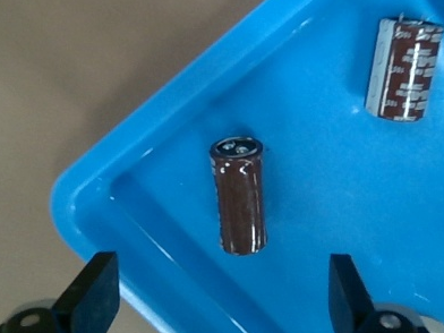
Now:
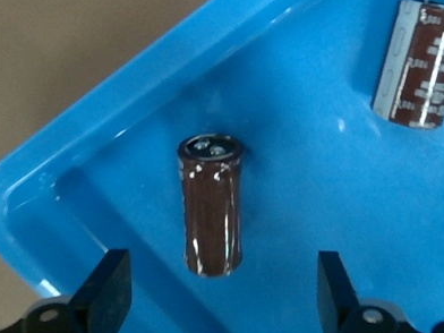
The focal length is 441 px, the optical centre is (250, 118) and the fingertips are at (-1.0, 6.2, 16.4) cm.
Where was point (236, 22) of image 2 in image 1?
[251, 45]
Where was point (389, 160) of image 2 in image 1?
[384, 149]
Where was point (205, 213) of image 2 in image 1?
[234, 202]
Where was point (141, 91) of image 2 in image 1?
[177, 105]
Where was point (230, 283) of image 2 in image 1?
[259, 260]
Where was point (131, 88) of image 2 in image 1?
[170, 104]
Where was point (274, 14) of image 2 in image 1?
[282, 36]
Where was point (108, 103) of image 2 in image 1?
[151, 118]
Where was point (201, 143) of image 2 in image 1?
[228, 144]
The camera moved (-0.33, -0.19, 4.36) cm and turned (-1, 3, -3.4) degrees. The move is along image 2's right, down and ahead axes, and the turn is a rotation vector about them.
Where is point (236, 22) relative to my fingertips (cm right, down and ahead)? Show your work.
Match in image 1: (251, 45)
Lens distortion: small, but there's too little parallax to triangulate reliably
Depth by eye ≈ 16.0 cm
Right of the camera = (x - centre x) × depth / focal length = (236 - 250) × 16.0 / 441 = -0.5 cm
Down from the camera = (y - centre y) × depth / focal length = (22 - 118) × 16.0 / 441 = -3.5 cm
Offset = (right, down, depth) - fingertips = (-0.5, -3.5, 16.0) - (-1.0, 6.2, 16.4) = (0.5, -9.7, -0.4) cm
Would closing now pinch that exact spot? no
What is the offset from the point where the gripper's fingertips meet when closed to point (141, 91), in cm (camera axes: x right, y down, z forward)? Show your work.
Match in image 1: (177, 105)
Lens distortion: small, but there's too little parallax to triangulate reliably
Depth by eye ≈ 17.4 cm
Right of the camera = (x - centre x) × depth / focal length = (141 - 250) × 17.4 / 441 = -4.3 cm
Down from the camera = (y - centre y) × depth / focal length = (91 - 118) × 17.4 / 441 = -1.1 cm
Offset = (right, down, depth) - fingertips = (-4.3, -1.1, 17.4) - (-1.0, 6.2, 16.4) = (-3.3, -7.3, 1.0) cm
Would closing now pinch that exact spot? no
